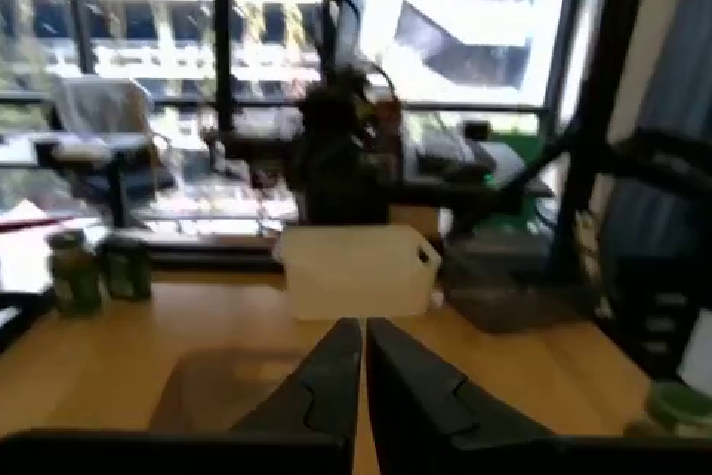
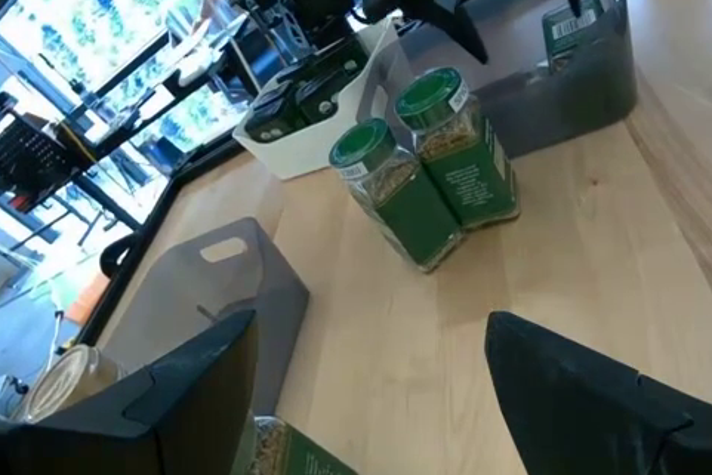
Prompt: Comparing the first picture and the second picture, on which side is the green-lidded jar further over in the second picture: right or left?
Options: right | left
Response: right

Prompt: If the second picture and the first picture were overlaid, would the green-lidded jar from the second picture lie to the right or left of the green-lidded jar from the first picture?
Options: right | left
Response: right

